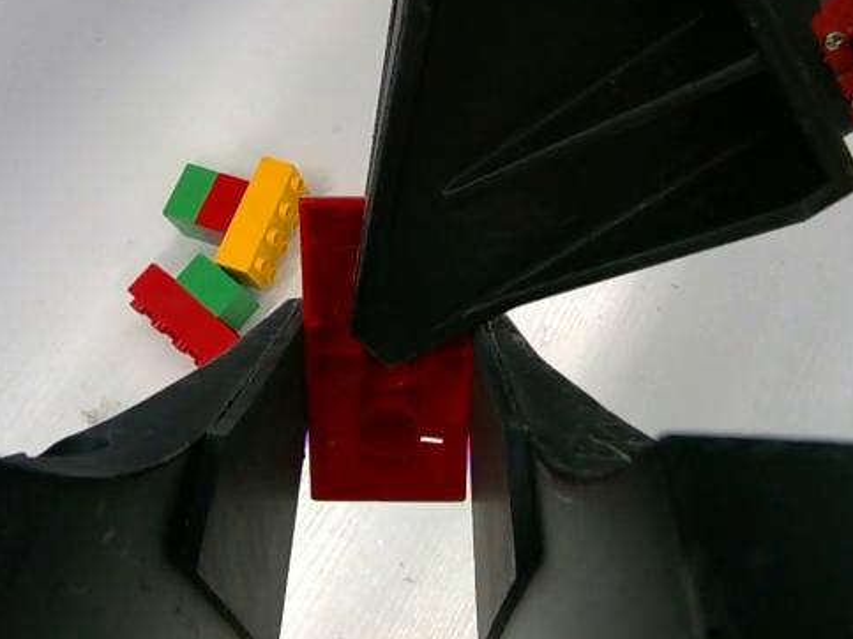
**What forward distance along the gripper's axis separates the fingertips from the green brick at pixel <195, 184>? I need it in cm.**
17.2 cm

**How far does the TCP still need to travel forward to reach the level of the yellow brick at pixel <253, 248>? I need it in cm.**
13.6 cm

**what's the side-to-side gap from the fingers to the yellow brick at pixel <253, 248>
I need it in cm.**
7.4 cm to the left

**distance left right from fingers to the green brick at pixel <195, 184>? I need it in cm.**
10.9 cm to the left

